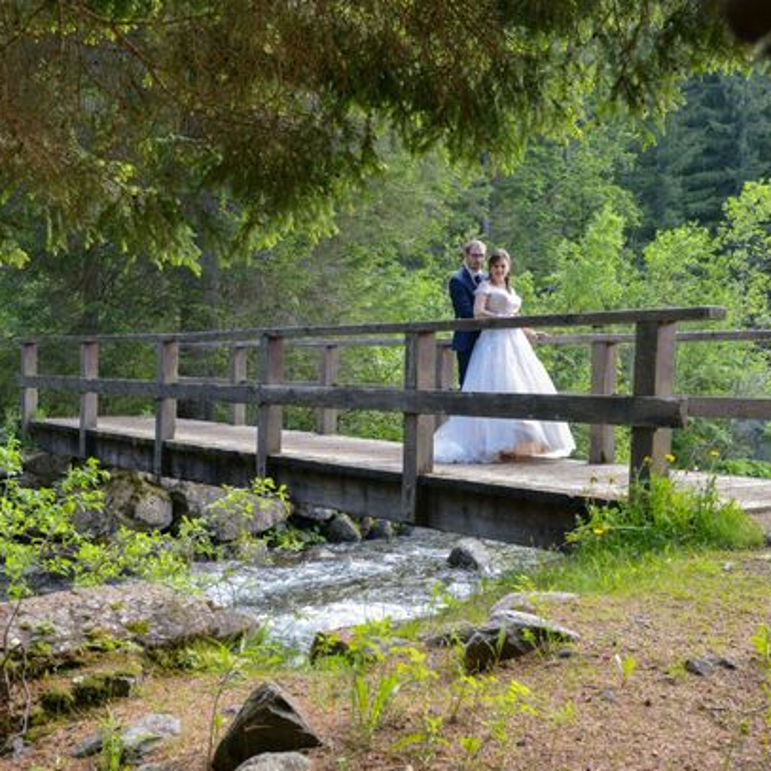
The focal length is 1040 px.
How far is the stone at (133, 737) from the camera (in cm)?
375.4
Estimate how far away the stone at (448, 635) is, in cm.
452.7
